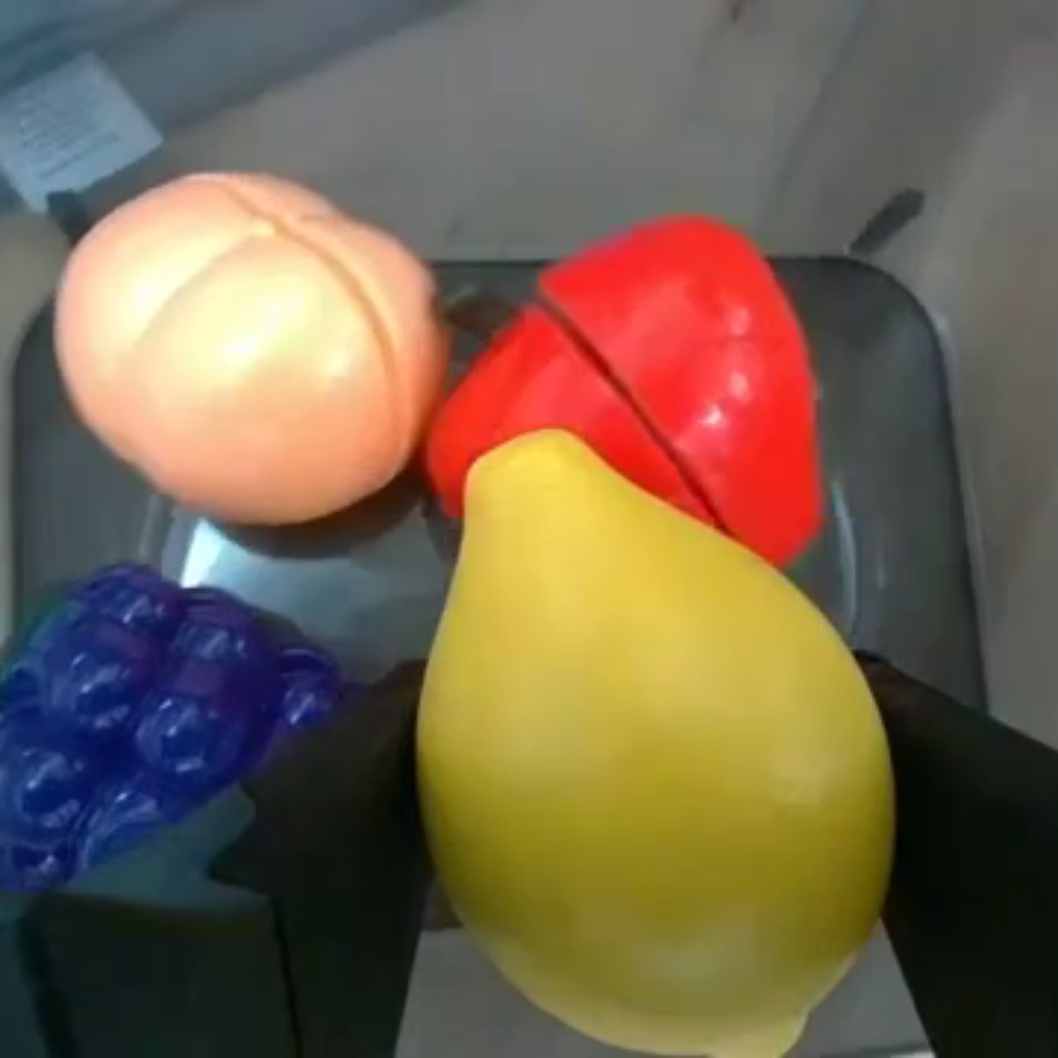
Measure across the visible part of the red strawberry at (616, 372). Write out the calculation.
Physical size ~ 4.8 cm
Opposite edges: (485, 353), (816, 403)
Size in the image = sqrt((816 - 485)**2 + (403 - 353)**2) = 335 px
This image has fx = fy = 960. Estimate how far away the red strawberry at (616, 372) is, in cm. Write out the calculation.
Depth = focal length * physical size / size in the image = 960 * 4.8 / 335 = 13.8 cm
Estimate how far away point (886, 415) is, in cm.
18.8
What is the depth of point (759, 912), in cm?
7.5
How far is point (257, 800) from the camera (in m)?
0.07
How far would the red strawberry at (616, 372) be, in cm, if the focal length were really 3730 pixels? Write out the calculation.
Depth = focal length * physical size / size in the image = 3730 * 4.8 / 335 = 53.4 cm
